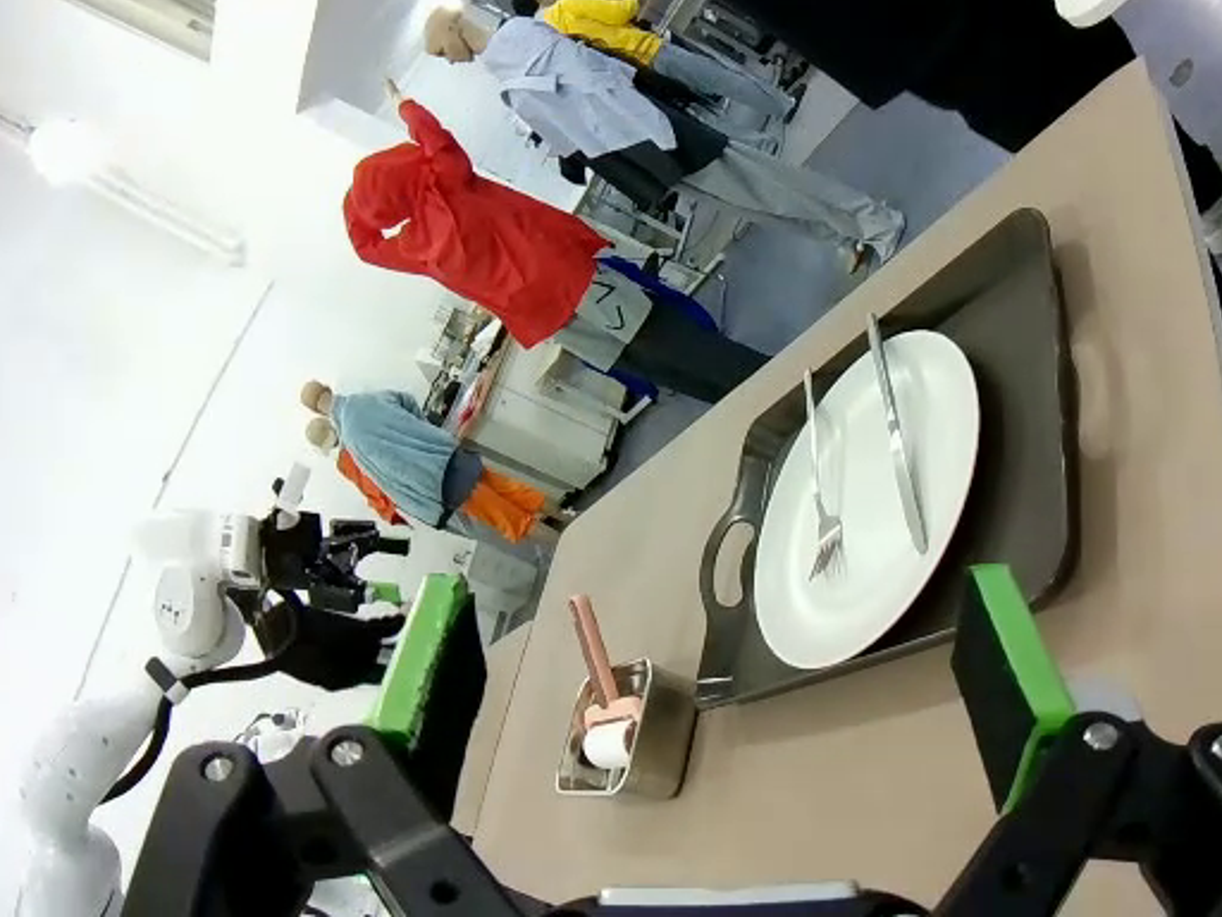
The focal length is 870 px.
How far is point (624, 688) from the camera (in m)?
0.780
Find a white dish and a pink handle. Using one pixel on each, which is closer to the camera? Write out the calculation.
White dish: pixel (822, 619), depth ≈ 58.3 cm
Pink handle: pixel (600, 672), depth ≈ 76.2 cm
Depths: 58.3 < 76.2
Closer to the camera: white dish
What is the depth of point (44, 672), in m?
3.176
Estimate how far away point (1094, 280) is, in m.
0.514
